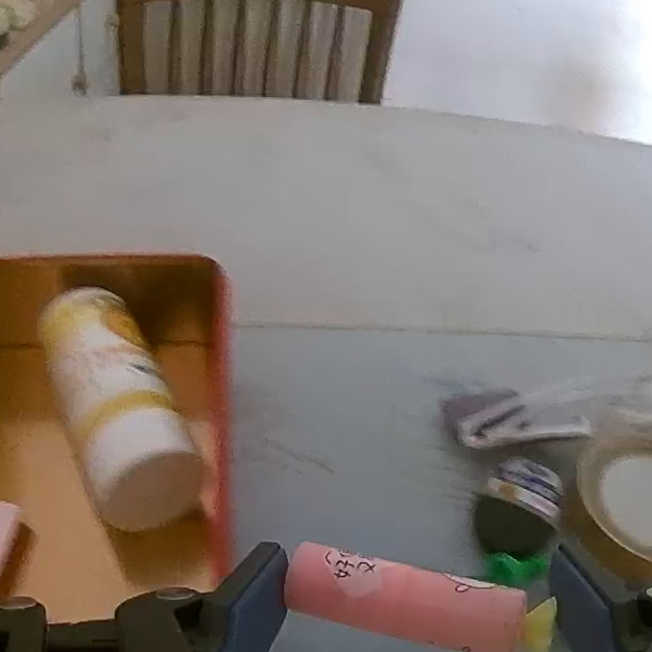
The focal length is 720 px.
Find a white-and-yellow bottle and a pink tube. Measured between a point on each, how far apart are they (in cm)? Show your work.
White-and-yellow bottle: pixel (119, 410), depth: about 24.7 cm
Pink tube: pixel (398, 594), depth: about 14.2 cm
Offset in the image plane: about 11.0 cm
Depth offset = 24.7 - 14.2 = 10.5 cm
Total distance = sqrt(offset in the image plane^2 + depth offset^2) = sqrt(11.0^2 + 10.5^2) = 15.2 cm
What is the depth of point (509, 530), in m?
0.286
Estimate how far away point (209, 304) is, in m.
0.315
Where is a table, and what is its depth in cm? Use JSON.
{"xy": [524, 226], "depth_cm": 48.8}
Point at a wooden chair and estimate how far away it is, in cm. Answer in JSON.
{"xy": [253, 25], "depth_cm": 104.5}
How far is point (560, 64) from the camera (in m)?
1.213
